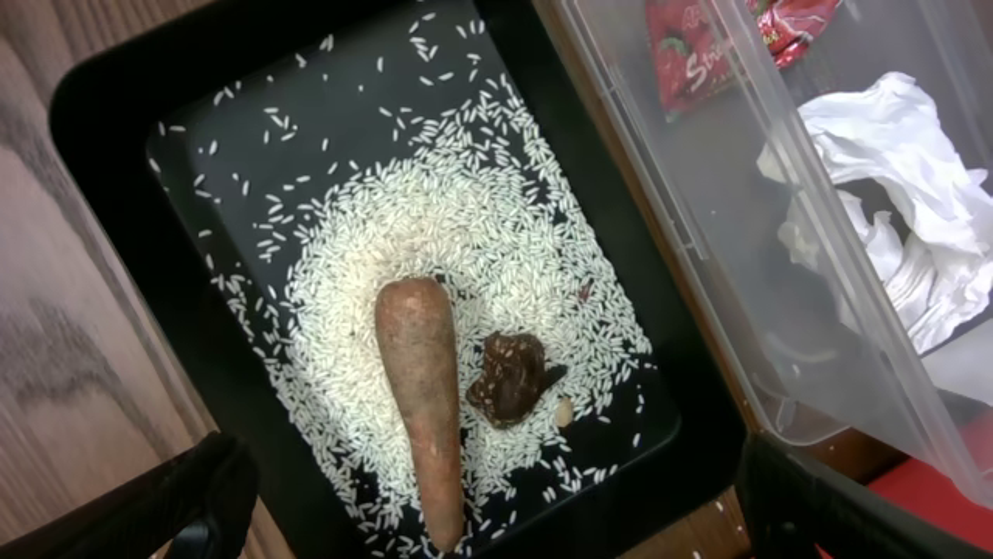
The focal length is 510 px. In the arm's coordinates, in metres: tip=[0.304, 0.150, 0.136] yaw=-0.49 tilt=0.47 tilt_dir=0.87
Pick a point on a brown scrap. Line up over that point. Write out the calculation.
Brown scrap: at (512, 378)
Where the gripper would land: (462, 352)
Gap right in the picture ≈ 0.022 m
Gap up in the picture ≈ -0.009 m
Picture right, in the arm's axes = (cos(yaw), sin(yaw)) = (cos(-0.49), sin(-0.49)) = (0.882, -0.471)
Picture up, in the arm's axes = (-sin(yaw), cos(yaw)) = (0.471, 0.882)
Move = gap right * picture right + gap up * picture up = 0.022 * (0.882, -0.471) + (-0.009) * (0.471, 0.882) = (0.015, -0.018) m
Target = tip + move = (0.304, 0.150) + (0.015, -0.018) = (0.319, 0.132) m
Length of the move = sqrt(0.015^2 + (-0.018)^2) = 0.023 m
Lined up to begin with (within 0.02 m)? 0.023 >= 0.02, so no
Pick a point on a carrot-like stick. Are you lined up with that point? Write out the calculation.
Carrot-like stick: at (424, 390)
Where the gripper would land: (462, 352)
Gap right in the picture ≈ -0.017 m
Gap up in the picture ≈ -0.011 m
Picture right, in the arm's axes = (cos(yaw), sin(yaw)) = (cos(-0.49), sin(-0.49)) = (0.882, -0.471)
Picture up, in the arm's axes = (-sin(yaw), cos(yaw)) = (0.471, 0.882)
Move = gap right * picture right + gap up * picture up = -0.017 * (0.882, -0.471) + (-0.011) * (0.471, 0.882) = (-0.020, -0.002) m
Target = tip + move = (0.304, 0.150) + (-0.020, -0.002) = (0.284, 0.148) m
Length of the move = sqrt((-0.020)^2 + (-0.002)^2) = 0.02010 m
Lined up (within 0.02 m)? 0.02010 >= 0.02, so no
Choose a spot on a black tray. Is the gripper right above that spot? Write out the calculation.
Black tray: at (107, 109)
Where the gripper would land: (462, 352)
Gap right in the picture ≈ -0.144 m
Gap up in the picture ≈ 0.102 m
Picture right, in the arm's axes = (cos(yaw), sin(yaw)) = (cos(-0.49), sin(-0.49)) = (0.882, -0.471)
Picture up, in the arm's axes = (-sin(yaw), cos(yaw)) = (0.471, 0.882)
Move = gap right * picture right + gap up * picture up = -0.144 * (0.882, -0.471) + 0.102 * (0.471, 0.882) = (-0.079, 0.158) m
Target = tip + move = (0.304, 0.150) + (-0.079, 0.158) = (0.225, 0.308) m
Length of the move = sqrt((-0.079)^2 + 0.158^2) = 0.177 m
Lined up (within 0.02 m)? 0.177 >= 0.02, so no
